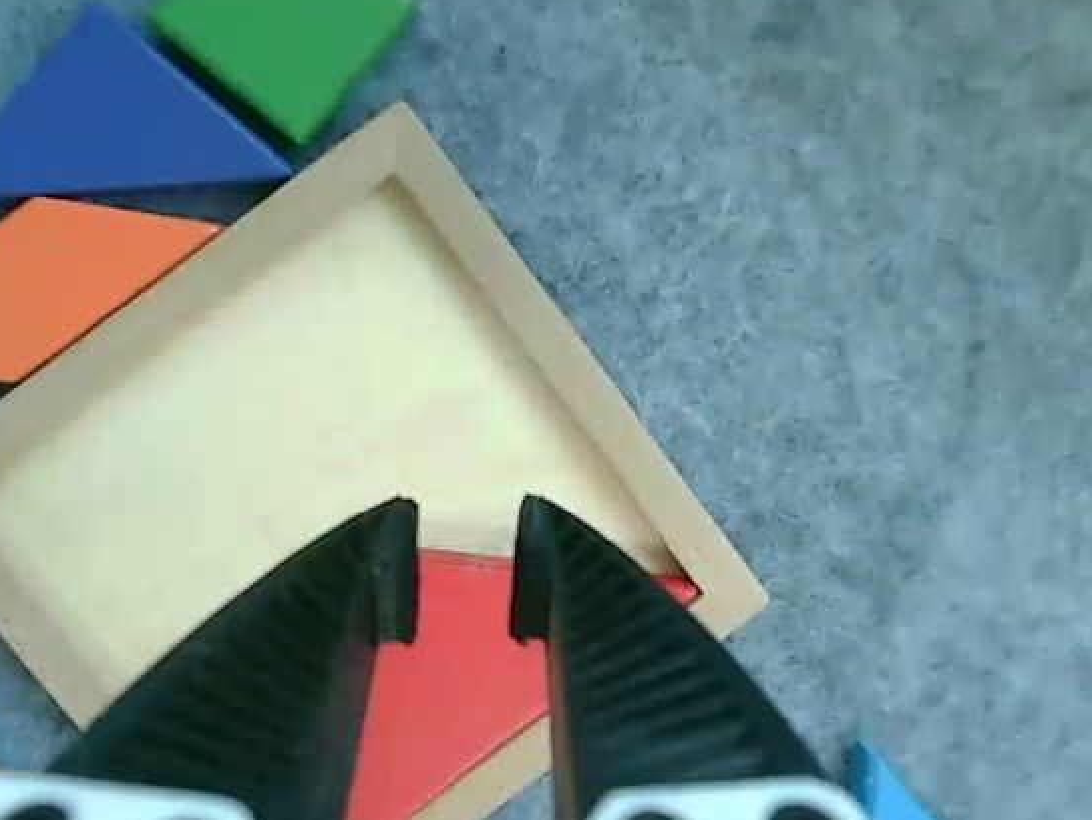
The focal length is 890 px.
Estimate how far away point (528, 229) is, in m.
0.178
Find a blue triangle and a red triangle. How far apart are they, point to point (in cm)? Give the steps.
Blue triangle: pixel (108, 116), depth ≈ 16.3 cm
Red triangle: pixel (456, 693), depth ≈ 17.2 cm
Offset in the image plane ≈ 12.5 cm
Depth offset = 17.2 − 16.3 = 0.9 cm
Total distance = √(offset in the image plane² + depth offset²) = √(12.5² + 0.9²) = 12.5 cm
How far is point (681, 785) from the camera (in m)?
0.078
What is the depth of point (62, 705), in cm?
16.7
